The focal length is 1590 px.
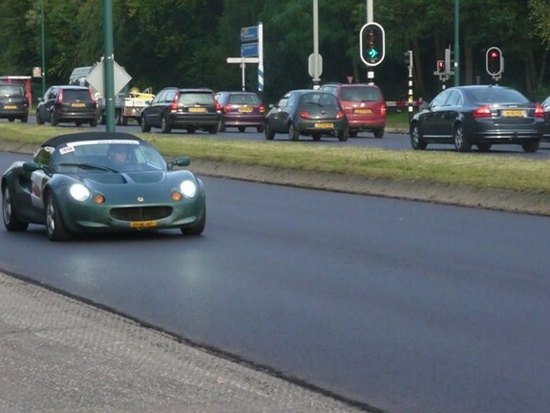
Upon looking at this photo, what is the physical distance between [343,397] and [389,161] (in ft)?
67.8

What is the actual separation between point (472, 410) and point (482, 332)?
260 centimetres

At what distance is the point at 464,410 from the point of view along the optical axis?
7975mm

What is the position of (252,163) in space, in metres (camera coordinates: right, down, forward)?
(-0.43, -0.84, 30.52)

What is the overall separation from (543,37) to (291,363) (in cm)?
5502

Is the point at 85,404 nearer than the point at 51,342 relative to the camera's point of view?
Yes

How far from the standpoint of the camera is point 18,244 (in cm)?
1794

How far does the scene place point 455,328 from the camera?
10725mm

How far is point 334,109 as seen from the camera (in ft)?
148

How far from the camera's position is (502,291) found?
12724mm

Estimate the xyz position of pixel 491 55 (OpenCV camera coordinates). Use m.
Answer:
(7.76, -5.39, 56.93)

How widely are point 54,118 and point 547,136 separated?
1106 inches

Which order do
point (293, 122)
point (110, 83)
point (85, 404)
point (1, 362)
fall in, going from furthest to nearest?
point (293, 122)
point (110, 83)
point (1, 362)
point (85, 404)

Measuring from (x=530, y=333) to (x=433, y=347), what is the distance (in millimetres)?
840

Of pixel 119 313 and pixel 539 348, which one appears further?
pixel 119 313

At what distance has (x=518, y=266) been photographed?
1452 cm

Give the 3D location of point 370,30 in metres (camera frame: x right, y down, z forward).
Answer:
(2.79, -5.13, 46.18)

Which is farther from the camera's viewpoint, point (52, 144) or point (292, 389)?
point (52, 144)

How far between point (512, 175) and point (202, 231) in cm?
711

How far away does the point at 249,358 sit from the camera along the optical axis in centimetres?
980

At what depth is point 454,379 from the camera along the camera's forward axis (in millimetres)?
8843

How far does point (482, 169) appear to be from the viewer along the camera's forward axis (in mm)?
25777

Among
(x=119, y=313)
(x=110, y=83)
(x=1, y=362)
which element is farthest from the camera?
(x=110, y=83)
